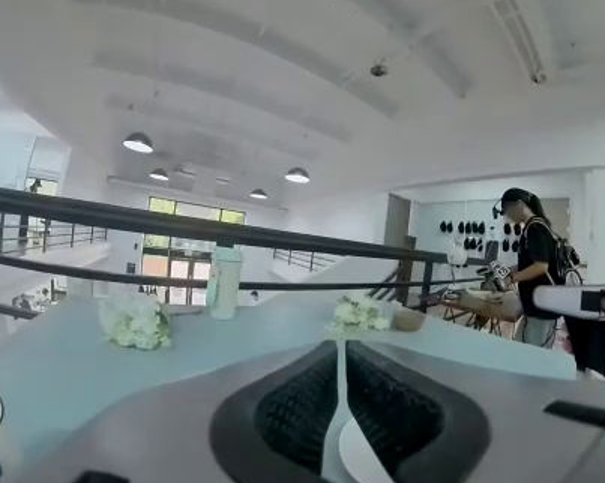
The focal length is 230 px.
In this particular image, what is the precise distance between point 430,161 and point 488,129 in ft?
3.428

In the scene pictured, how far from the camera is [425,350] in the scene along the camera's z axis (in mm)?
485

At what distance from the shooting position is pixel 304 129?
469.9 centimetres

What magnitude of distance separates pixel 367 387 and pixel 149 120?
6195 mm

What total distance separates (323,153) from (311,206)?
56.70 inches

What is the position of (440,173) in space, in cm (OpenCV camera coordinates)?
(213.3, -107.6, 302.5)

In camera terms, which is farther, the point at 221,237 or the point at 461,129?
the point at 461,129

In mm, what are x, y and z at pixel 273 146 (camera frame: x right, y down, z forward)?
(-726, -2290, 5226)

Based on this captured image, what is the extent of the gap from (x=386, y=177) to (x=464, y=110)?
1806 millimetres

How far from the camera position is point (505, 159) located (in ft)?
7.057

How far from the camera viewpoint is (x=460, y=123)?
2716 mm

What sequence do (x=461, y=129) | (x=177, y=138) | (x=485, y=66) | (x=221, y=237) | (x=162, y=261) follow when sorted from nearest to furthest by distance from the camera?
(x=221, y=237)
(x=485, y=66)
(x=461, y=129)
(x=177, y=138)
(x=162, y=261)

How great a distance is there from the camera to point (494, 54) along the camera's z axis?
5.619ft

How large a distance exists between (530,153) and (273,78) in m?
4.071

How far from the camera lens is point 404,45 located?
2.031 metres

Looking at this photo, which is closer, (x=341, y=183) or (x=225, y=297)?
(x=225, y=297)

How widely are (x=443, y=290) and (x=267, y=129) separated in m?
4.877

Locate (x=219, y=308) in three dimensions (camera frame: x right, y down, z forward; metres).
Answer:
(-0.221, 0.176, 0.584)

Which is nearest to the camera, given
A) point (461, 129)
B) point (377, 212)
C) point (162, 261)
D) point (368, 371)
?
point (368, 371)

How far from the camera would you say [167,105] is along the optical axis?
402.1 cm

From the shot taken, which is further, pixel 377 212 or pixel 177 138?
pixel 177 138

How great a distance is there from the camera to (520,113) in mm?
1922

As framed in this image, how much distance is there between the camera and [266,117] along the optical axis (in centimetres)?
441.0
